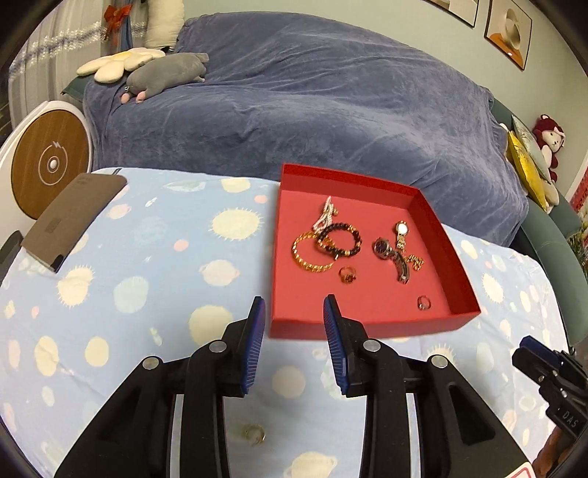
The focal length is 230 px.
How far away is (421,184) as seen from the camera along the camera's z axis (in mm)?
727

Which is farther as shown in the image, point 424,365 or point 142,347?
point 142,347

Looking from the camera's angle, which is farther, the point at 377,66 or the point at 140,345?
the point at 377,66

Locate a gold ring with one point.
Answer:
(255,432)

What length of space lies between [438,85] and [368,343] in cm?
146.7

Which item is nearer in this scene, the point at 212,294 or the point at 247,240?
the point at 212,294

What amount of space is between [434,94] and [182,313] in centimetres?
142.0

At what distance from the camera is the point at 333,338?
9.1 centimetres

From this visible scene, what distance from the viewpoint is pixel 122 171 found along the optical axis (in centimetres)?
33.5

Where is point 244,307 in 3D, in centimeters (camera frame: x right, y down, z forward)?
(-5.0, 6.0, 21.8)

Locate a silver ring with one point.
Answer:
(423, 302)

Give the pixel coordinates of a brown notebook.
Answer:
[69, 220]

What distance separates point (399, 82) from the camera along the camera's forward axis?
83.4cm

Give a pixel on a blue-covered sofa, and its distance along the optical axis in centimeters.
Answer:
[312, 110], 68.9 centimeters

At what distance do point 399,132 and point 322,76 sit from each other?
0.46m

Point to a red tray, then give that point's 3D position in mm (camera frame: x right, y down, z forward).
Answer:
(380, 300), at (99, 62, 248)

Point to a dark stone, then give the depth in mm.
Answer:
(348, 275), 262 mm

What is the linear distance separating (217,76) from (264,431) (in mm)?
1335

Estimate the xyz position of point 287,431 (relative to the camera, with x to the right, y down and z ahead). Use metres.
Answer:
(-0.007, 0.154, 0.145)

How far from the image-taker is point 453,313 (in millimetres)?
240

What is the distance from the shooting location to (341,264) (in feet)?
0.90

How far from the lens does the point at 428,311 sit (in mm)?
243

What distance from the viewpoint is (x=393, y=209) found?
14.66 inches
